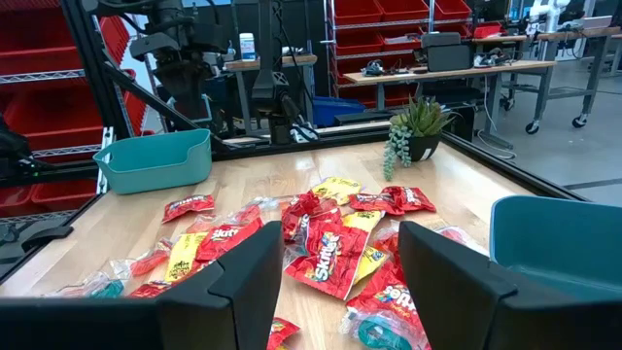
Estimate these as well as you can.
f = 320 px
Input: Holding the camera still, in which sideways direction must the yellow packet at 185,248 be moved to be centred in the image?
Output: right
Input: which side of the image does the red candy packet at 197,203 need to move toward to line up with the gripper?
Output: right
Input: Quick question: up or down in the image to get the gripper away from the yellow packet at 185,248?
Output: up
